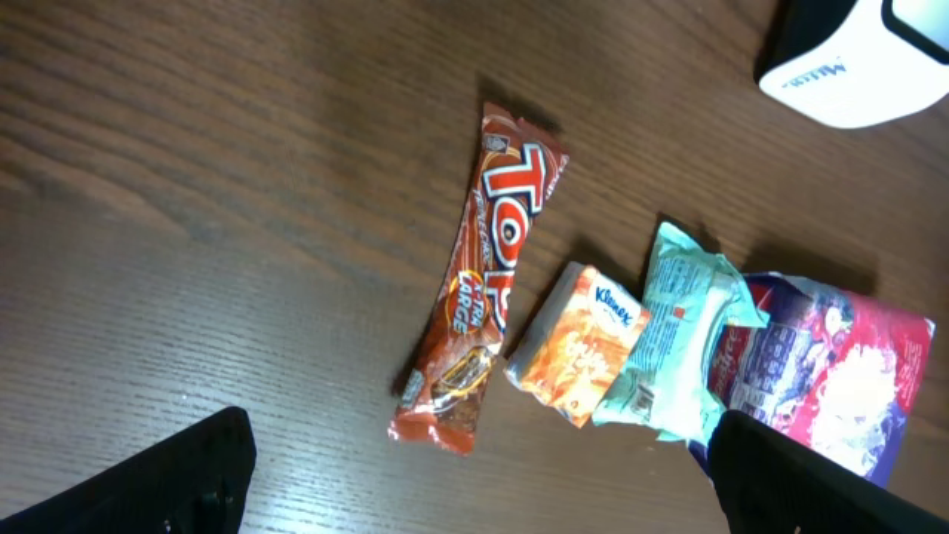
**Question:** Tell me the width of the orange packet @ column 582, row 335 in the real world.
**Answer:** ~0.051 meters.

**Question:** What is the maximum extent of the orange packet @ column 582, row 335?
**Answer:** ~0.072 meters.

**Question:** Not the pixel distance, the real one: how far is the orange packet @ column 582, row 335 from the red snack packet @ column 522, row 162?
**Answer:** ~0.092 meters.

